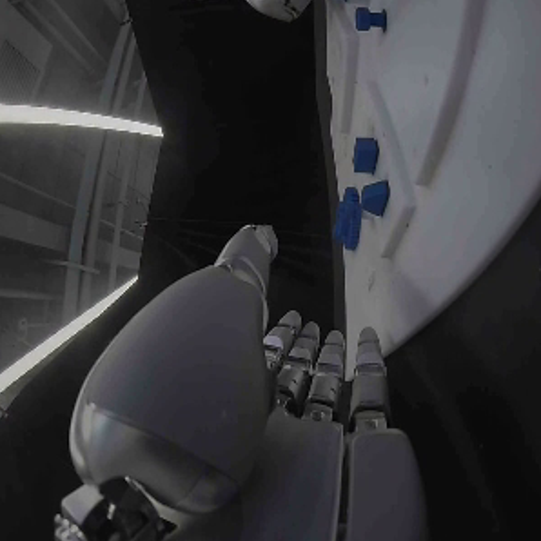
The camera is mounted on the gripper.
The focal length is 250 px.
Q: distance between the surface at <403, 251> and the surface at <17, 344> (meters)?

2.566 meters

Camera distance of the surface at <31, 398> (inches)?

25.4 inches

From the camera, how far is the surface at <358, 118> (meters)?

0.248 meters

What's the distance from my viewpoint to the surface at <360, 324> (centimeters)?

25.4 centimeters

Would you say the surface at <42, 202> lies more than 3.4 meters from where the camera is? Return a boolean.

false

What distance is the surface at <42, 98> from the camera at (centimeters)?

140.4 centimeters

